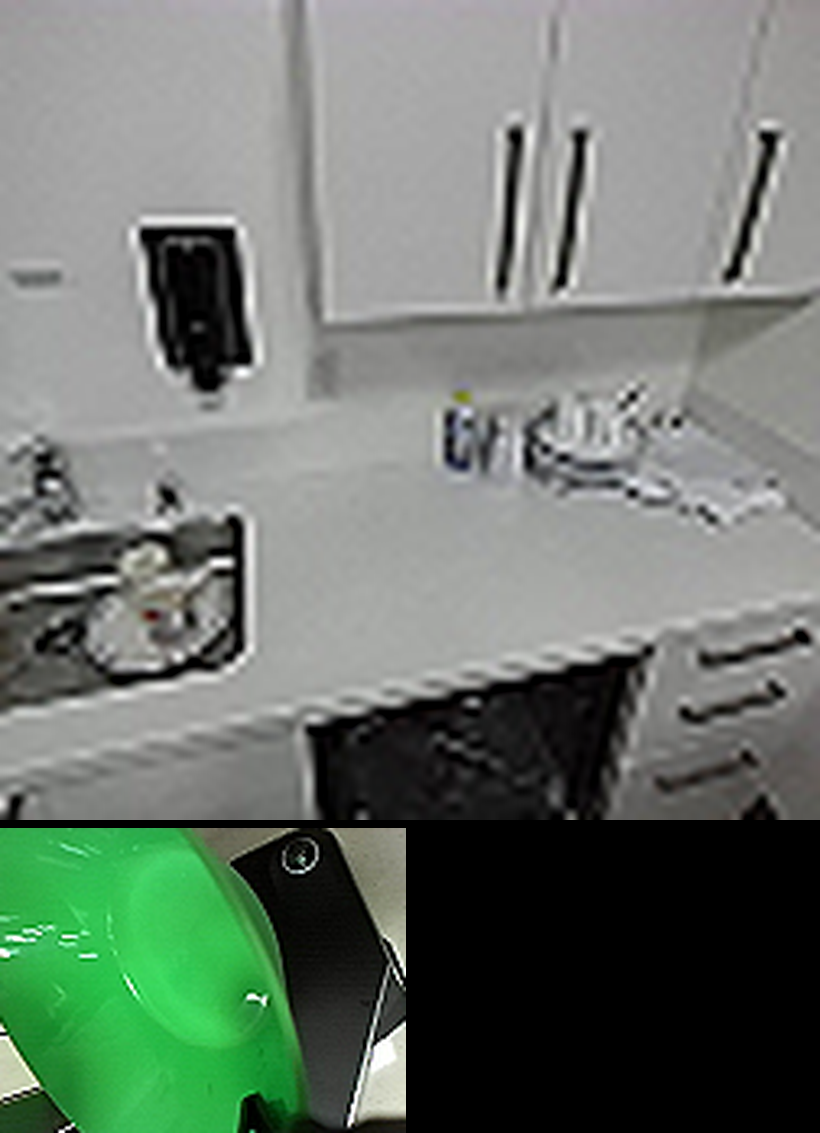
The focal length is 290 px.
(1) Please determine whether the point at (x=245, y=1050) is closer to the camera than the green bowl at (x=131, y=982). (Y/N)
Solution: Y
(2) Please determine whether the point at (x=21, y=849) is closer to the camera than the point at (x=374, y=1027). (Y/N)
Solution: Y
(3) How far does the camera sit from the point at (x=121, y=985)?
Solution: Its depth is about 20.6 centimetres.
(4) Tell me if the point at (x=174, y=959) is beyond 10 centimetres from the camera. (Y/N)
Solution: Y
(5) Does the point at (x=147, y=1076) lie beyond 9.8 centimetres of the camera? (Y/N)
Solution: Y
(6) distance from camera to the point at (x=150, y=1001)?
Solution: It's roughly 20.3 centimetres from the lens.
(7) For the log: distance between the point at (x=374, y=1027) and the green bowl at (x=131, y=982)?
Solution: Around 31.1 centimetres, point to point.
